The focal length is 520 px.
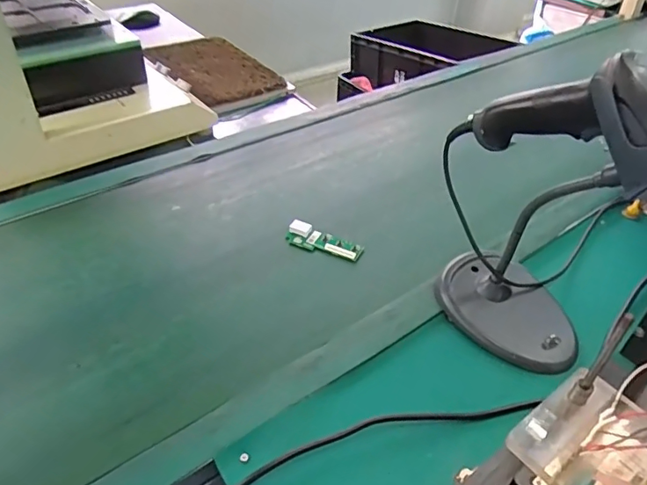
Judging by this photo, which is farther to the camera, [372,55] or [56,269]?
[372,55]

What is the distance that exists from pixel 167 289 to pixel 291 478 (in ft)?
0.882

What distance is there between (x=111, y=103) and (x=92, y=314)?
0.486 m

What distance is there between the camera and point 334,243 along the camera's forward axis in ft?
2.192

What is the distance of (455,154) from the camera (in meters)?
0.842

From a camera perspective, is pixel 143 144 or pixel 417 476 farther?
pixel 143 144

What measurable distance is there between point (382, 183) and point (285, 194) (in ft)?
0.497

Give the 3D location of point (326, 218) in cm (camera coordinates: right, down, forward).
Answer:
(0.4, -3.3, 70.8)

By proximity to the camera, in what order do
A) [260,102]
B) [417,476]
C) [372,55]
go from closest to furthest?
1. [417,476]
2. [260,102]
3. [372,55]

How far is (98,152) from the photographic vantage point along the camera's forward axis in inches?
33.74

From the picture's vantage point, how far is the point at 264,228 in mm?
694

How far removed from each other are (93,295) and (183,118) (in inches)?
18.53

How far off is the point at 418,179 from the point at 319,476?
48.9 centimetres

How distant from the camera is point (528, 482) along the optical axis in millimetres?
349

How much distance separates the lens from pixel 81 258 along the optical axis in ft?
1.994

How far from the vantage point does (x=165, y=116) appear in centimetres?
93.4

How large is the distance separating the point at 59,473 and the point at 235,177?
0.463m

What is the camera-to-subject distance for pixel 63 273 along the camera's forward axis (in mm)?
589

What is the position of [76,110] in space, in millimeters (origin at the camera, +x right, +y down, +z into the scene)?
(-415, -222, 872)

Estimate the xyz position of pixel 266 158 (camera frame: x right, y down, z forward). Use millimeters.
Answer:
(-91, -134, 831)

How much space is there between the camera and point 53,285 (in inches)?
22.65

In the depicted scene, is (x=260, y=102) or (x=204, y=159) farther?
(x=260, y=102)

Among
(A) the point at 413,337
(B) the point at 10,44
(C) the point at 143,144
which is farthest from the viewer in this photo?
(C) the point at 143,144
